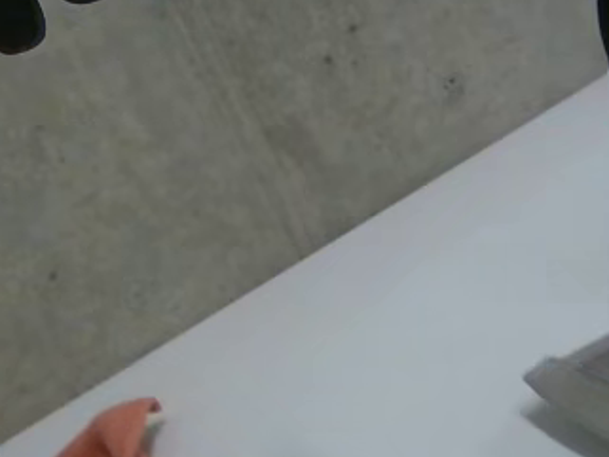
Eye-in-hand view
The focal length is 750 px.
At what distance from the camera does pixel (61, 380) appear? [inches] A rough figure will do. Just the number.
25
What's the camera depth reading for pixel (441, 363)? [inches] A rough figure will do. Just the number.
16
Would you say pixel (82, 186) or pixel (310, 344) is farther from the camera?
pixel (82, 186)
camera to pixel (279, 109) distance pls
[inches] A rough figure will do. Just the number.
27
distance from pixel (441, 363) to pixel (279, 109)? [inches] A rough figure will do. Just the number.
14
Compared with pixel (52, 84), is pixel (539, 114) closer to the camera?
No
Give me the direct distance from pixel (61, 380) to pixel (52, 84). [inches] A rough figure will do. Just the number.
10
